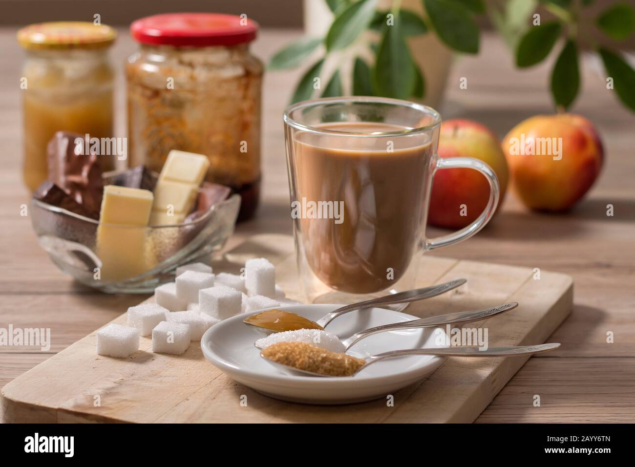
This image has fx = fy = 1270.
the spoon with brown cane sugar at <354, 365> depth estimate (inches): 23.0
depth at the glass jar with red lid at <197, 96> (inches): 32.6
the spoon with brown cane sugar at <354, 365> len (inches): 5.3
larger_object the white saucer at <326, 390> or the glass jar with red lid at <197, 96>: glass jar with red lid
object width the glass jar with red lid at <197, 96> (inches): 3.7
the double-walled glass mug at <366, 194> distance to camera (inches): 26.4
